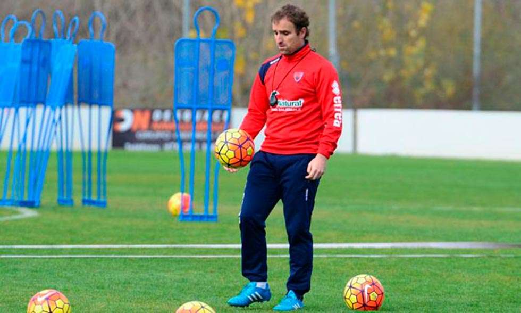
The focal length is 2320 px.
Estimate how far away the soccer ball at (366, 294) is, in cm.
1645.3
